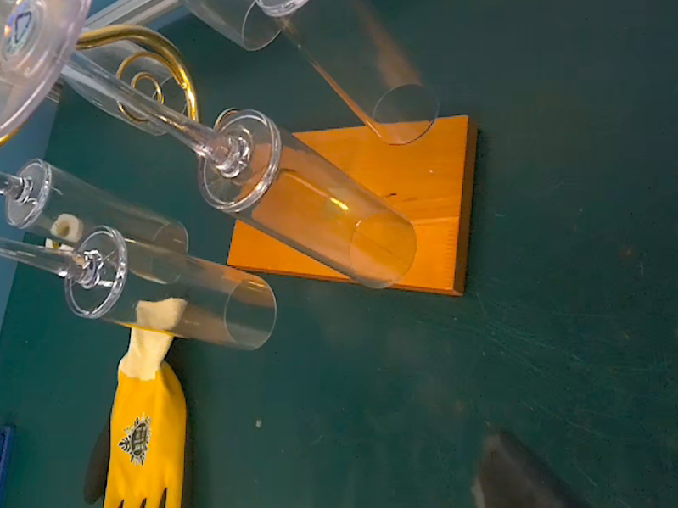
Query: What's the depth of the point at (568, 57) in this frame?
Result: It's 16.8 inches away.
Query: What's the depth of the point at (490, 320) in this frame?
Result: It's 16.3 inches away.
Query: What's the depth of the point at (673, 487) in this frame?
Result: It's 13.9 inches away.
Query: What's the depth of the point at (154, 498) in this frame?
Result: It's 20.0 inches away.
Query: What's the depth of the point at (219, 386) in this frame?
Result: It's 20.7 inches away.
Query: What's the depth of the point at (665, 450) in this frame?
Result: It's 14.0 inches away.
